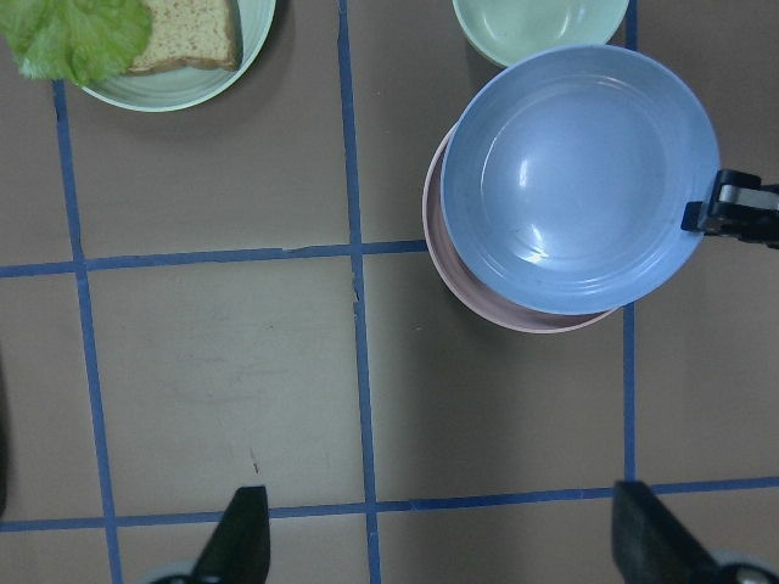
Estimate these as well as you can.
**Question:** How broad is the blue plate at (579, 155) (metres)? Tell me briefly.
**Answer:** 0.176 meters

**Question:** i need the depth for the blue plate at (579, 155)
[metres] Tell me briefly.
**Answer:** Approximately 0.424 meters.

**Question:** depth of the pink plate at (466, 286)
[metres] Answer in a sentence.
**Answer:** I'd estimate 0.482 meters.

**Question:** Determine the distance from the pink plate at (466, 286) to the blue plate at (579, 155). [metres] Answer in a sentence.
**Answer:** My estimate is 0.138 meters.

